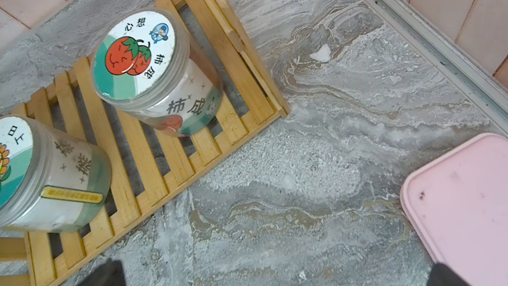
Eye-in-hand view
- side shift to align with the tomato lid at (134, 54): 116 millimeters left
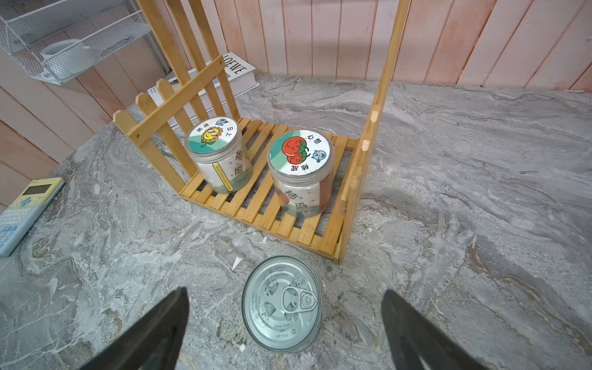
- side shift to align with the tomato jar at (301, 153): 19 millimeters right
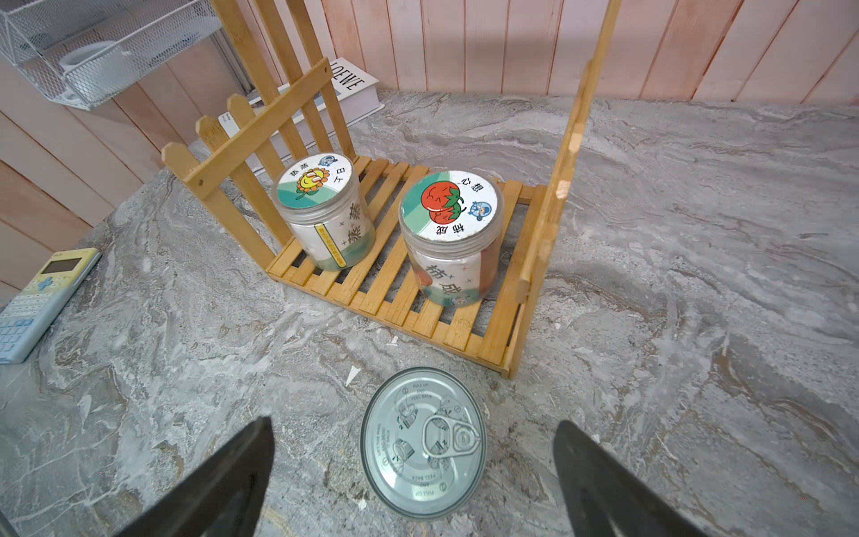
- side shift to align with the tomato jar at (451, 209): 29 millimeters right
